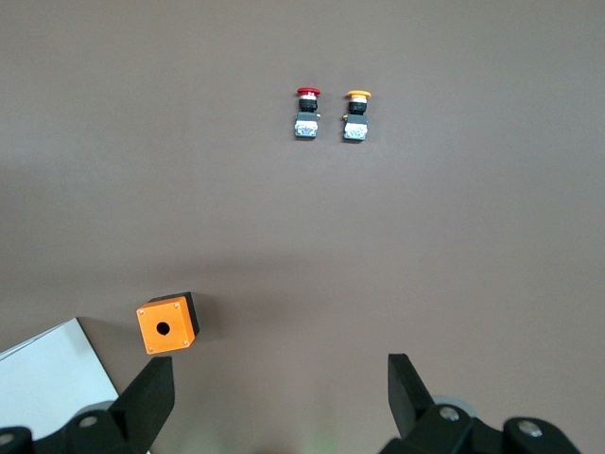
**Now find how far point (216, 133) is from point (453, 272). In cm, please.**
47.8 cm.

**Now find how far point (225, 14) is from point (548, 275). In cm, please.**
71.9 cm.

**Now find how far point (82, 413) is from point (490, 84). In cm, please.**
69.8 cm.

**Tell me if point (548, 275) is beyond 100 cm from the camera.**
No.

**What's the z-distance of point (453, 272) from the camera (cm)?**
64.9 cm.

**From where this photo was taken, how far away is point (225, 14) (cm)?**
59.6 cm.

